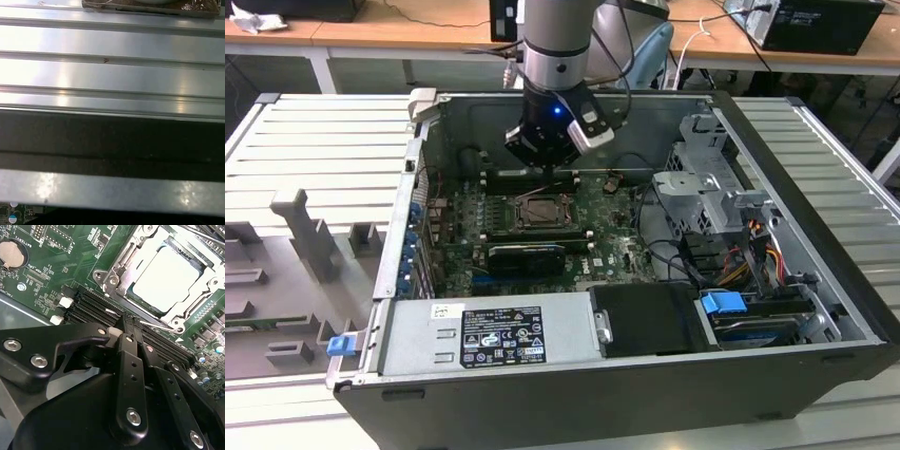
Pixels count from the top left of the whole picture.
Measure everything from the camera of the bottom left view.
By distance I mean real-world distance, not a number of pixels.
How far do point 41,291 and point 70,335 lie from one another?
94 millimetres

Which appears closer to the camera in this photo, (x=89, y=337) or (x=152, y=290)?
(x=89, y=337)

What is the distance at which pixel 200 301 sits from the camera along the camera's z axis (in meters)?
0.160

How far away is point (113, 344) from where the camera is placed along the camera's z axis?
0.378 ft

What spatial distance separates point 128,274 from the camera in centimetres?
14.8

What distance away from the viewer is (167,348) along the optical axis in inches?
7.65

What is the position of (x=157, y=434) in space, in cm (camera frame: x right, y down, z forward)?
(1.7, 3.6, 6.8)

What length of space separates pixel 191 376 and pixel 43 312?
0.162 m

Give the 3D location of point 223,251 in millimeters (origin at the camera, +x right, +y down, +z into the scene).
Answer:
(86, -66, 141)

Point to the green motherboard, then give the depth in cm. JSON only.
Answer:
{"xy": [54, 266], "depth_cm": 15.4}

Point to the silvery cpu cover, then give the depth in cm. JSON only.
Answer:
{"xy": [212, 279], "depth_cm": 14.8}

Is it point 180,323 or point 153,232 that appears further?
point 180,323

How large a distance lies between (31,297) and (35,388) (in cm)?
12.5

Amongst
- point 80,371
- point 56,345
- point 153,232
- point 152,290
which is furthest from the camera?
point 152,290

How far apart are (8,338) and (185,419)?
0.076 metres

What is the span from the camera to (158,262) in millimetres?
141

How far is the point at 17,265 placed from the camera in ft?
0.492

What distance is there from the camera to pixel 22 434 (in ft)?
0.165

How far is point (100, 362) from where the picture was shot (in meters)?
0.112
